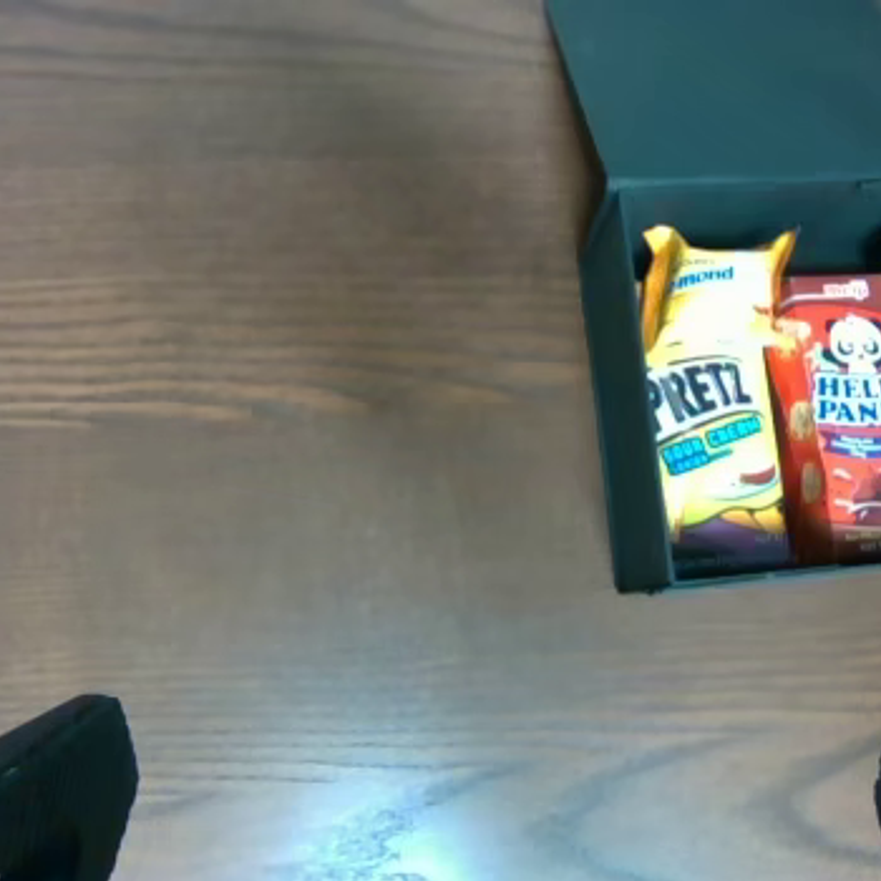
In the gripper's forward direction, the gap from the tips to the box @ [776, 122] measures 36.4 cm.
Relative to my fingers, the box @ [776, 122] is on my right.
